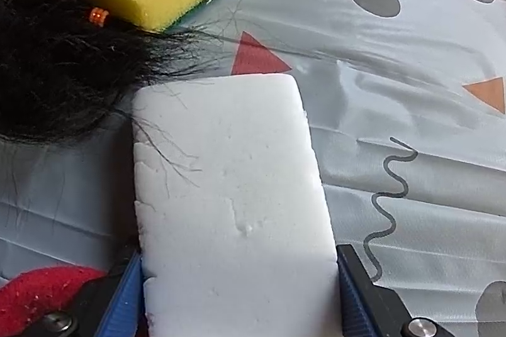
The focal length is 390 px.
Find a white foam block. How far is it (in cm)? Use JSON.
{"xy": [233, 219], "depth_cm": 10.8}
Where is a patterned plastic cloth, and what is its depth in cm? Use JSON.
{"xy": [502, 162], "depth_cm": 15.2}
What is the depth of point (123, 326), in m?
0.085
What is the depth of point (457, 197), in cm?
14.1
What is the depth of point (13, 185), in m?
0.119
